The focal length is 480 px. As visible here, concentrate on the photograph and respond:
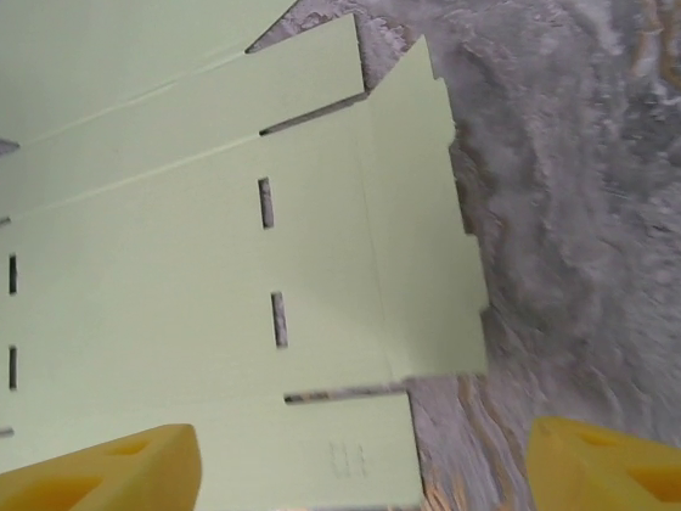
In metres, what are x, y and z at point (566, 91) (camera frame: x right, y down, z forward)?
(0.072, -0.052, 0.149)

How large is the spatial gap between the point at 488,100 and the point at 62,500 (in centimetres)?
15.5

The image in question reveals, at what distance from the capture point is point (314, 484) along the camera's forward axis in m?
0.162

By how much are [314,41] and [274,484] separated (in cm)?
16.8

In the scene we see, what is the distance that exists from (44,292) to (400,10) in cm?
20.3

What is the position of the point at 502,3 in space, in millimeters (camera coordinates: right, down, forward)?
(56, -87, 162)

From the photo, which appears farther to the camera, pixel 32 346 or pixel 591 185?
pixel 32 346

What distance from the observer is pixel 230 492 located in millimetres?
174

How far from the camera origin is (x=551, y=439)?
0.081 m

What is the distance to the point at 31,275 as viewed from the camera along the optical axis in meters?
0.234

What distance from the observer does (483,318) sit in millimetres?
149

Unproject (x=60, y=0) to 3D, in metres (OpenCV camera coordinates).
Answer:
(-0.149, -0.135, 0.258)

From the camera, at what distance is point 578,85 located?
14.8 cm

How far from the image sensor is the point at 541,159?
149 millimetres

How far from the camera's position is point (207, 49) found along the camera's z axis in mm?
211

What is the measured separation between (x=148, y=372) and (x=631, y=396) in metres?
0.175

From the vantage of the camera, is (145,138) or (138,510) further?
(145,138)

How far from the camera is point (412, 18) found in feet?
0.571

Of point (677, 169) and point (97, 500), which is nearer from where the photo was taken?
point (97, 500)

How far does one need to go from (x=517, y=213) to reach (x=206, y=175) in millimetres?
125

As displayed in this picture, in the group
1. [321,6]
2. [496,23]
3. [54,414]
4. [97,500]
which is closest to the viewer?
[97,500]

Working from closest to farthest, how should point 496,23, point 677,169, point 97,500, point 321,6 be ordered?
point 97,500
point 677,169
point 496,23
point 321,6

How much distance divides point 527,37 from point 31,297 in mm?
243
